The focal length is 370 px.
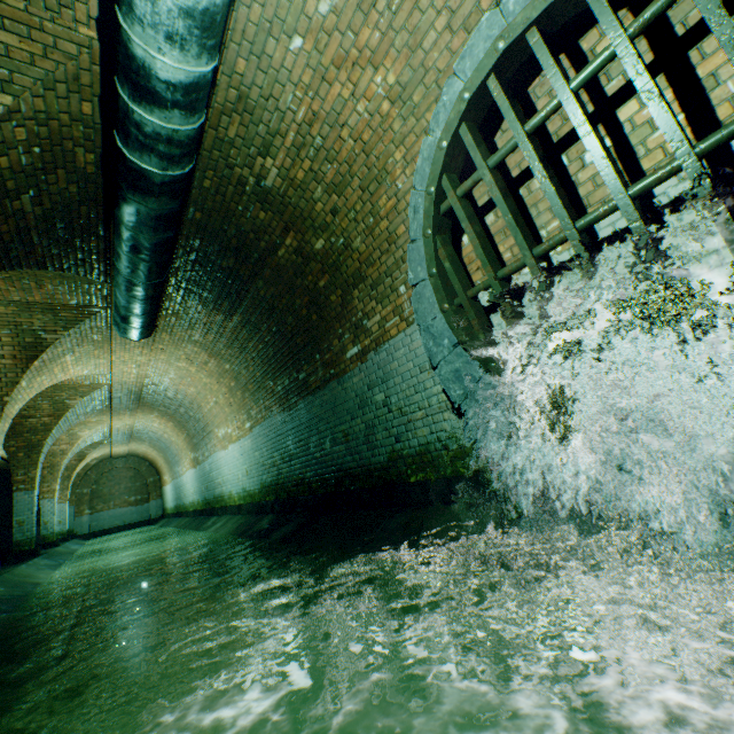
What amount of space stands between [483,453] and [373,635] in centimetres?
174

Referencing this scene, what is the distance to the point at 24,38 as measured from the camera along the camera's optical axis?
295cm

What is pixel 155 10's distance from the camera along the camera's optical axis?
7.40 feet

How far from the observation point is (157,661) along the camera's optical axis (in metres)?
2.57

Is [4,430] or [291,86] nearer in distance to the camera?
[291,86]

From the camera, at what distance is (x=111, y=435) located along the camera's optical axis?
17.4 m

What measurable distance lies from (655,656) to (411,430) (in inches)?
115

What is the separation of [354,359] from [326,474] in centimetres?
203

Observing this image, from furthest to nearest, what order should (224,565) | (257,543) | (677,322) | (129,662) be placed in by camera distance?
(257,543)
(224,565)
(129,662)
(677,322)

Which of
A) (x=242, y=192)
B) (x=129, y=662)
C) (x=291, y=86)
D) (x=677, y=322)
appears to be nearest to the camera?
(x=677, y=322)

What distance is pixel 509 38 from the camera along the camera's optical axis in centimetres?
223

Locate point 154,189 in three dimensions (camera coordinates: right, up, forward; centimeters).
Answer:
(-202, 168, 348)

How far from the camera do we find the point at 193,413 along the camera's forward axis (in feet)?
41.3

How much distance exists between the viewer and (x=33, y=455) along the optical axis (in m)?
10.7

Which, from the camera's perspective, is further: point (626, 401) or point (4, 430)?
point (4, 430)

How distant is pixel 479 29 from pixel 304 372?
4799 mm

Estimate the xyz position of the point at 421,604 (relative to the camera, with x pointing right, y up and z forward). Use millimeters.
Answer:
(328, -1431, 2207)

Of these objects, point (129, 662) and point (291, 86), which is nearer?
point (129, 662)

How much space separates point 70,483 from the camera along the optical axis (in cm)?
1858

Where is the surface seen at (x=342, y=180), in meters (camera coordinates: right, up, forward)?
(-0.28, 2.11, 4.15)

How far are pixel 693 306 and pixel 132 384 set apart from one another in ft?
41.7

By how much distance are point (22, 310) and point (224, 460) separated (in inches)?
242

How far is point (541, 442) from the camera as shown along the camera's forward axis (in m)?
2.59
